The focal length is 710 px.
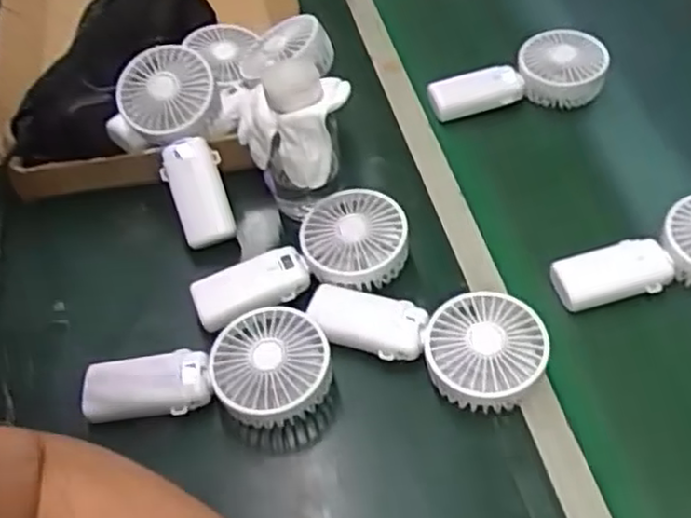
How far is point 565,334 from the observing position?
590mm

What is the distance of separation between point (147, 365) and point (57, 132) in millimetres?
262

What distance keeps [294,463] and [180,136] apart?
0.976 ft

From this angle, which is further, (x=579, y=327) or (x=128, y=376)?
(x=579, y=327)

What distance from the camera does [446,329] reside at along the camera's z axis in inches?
20.91

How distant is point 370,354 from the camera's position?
546 mm

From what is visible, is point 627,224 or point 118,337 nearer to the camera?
point 118,337

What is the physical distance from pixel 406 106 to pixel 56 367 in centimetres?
41.6

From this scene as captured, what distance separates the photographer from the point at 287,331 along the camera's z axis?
0.533 meters

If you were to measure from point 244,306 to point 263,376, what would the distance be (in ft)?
0.238

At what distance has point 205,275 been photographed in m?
0.590

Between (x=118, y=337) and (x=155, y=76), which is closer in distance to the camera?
(x=118, y=337)

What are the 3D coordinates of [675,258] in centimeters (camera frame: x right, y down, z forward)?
(27.5, 0.0, 59.5)

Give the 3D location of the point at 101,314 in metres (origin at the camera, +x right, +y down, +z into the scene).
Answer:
(-0.200, 0.045, 0.585)

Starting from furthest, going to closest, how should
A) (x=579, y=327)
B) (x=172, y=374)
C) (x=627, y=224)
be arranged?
(x=627, y=224) → (x=579, y=327) → (x=172, y=374)

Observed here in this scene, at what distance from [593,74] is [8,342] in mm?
587

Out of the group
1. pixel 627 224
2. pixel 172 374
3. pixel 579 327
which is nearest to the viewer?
pixel 172 374

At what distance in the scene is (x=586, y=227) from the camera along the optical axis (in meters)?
0.677

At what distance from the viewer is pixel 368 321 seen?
0.553 m

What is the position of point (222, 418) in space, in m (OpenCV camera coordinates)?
(-0.097, 0.125, 0.560)

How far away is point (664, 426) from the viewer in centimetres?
55.9

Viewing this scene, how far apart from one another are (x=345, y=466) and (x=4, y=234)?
0.372m

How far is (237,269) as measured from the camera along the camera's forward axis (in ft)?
1.913
